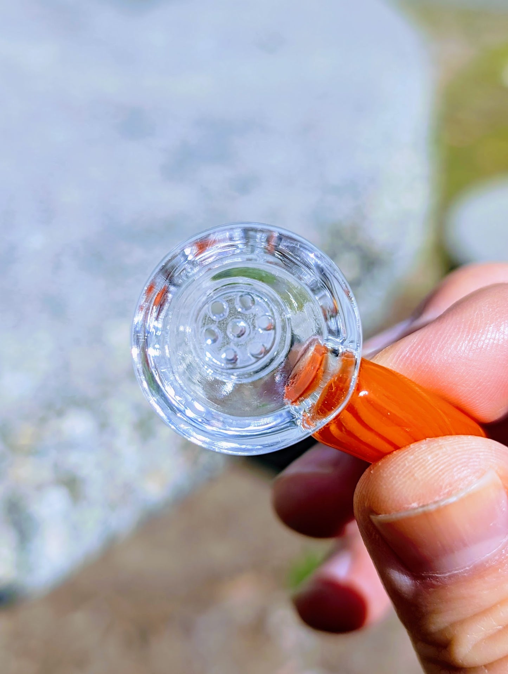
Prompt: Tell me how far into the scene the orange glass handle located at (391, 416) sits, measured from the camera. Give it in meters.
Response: 0.117 m.

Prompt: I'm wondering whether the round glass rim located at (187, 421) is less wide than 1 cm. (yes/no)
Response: No.

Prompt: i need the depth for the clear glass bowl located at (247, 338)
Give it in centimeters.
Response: 11.7 cm.

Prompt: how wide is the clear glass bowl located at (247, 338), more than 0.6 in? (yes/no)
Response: Yes.

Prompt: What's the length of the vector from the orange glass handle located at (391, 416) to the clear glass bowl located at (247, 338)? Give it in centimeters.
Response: 2.0 cm.

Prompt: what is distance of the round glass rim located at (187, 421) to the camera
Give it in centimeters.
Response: 11.5 cm.

